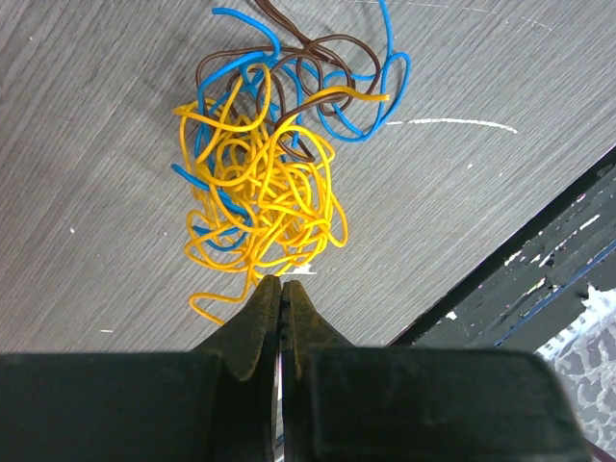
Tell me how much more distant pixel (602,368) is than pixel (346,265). Just about 0.128 m.
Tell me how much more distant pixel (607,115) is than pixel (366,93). Just about 0.045 m.
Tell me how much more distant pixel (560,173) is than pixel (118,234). Just about 0.052 m.
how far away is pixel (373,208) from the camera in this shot About 0.241 m.
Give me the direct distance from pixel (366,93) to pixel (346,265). Approximately 0.103 m.
